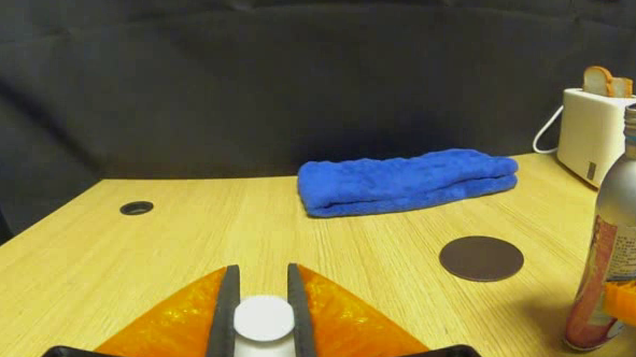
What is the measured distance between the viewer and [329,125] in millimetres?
575

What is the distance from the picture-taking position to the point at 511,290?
11.12 inches

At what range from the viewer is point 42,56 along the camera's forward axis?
434 millimetres

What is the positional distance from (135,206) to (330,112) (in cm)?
37.2

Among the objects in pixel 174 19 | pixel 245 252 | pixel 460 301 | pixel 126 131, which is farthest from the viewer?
pixel 126 131

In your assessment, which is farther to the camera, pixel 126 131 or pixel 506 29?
pixel 126 131

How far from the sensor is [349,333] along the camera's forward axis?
0.337 feet

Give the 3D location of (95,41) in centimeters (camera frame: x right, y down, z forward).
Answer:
(-38.2, -26.2, 45.9)

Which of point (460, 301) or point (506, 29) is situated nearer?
point (460, 301)

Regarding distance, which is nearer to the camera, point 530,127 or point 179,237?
point 179,237

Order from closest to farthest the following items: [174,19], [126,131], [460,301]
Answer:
[460,301], [174,19], [126,131]

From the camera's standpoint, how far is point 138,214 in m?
0.478

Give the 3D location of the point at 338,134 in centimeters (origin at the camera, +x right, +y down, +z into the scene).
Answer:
(3.6, -8.4, 58.5)

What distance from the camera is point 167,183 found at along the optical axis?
2.000 feet

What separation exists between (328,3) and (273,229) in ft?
1.270

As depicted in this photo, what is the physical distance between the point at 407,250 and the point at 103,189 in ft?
1.768

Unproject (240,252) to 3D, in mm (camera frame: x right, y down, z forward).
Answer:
(-88, 102, 395)

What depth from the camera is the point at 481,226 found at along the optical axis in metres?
0.417

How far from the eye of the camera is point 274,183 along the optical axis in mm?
610

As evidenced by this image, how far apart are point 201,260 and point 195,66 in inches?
14.01

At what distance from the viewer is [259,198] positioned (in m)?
0.552

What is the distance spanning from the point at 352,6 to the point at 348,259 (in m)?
0.409

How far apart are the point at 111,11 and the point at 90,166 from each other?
0.349 meters
